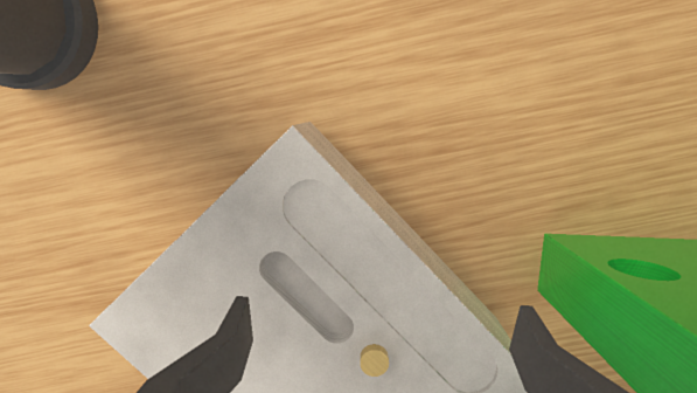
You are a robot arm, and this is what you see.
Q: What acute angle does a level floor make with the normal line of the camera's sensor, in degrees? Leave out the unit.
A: 79
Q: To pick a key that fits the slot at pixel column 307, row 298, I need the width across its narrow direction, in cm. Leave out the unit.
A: 2
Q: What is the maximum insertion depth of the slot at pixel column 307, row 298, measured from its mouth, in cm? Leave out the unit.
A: 1
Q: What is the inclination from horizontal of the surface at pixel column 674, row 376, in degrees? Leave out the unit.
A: 90
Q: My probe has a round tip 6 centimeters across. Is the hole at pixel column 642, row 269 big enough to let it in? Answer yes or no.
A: No.
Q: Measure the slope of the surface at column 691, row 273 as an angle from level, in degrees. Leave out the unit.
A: 90
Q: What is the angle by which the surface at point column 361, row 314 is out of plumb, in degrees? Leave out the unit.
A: 90
